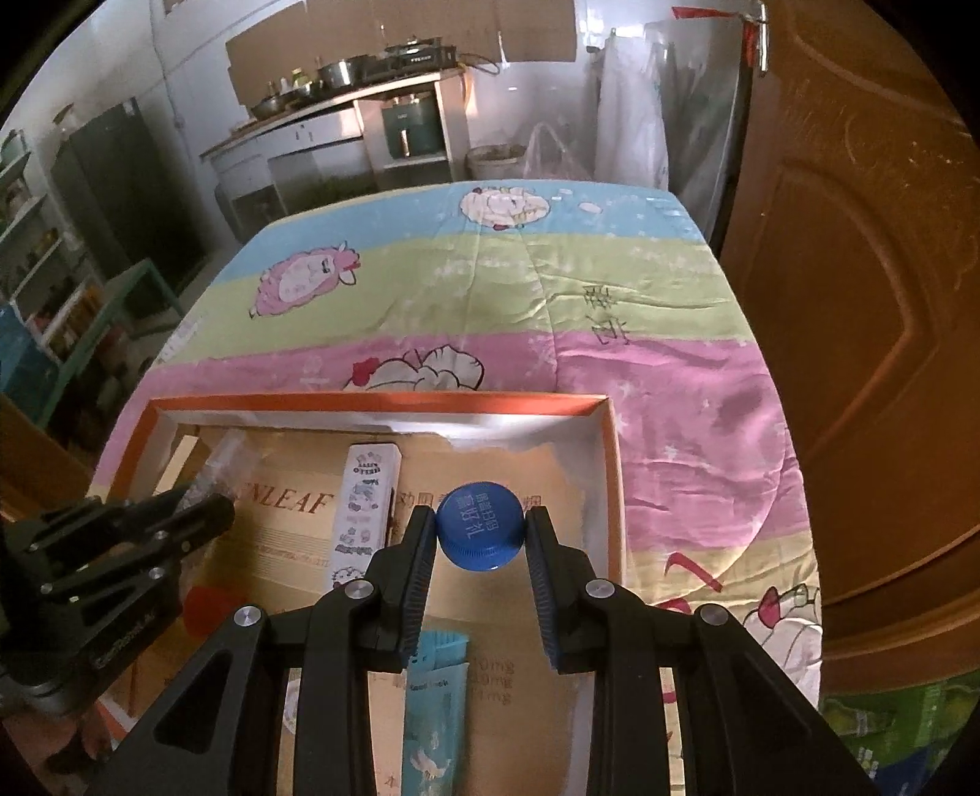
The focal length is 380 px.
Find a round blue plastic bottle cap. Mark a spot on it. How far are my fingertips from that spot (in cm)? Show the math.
Where the fingertips would meet: pixel (486, 523), depth ≈ 12.9 cm
Round blue plastic bottle cap: pixel (479, 527), depth ≈ 11.5 cm
Forward = object depth − fingertip depth = 11.5 − 12.9 = -1.4 cm
Right of the fingertips ≈ -0.2 cm
Down from the fingertips ≈ -0.3 cm
Total distance = √(forward² + right² + down²) = √((-1.4)² + (-0.2)² + (-0.3)²) = 1.4 cm
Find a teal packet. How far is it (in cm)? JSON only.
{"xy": [437, 717], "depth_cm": 10.3}
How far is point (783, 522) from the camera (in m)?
0.137
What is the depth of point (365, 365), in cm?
21.9
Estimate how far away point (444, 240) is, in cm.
29.4
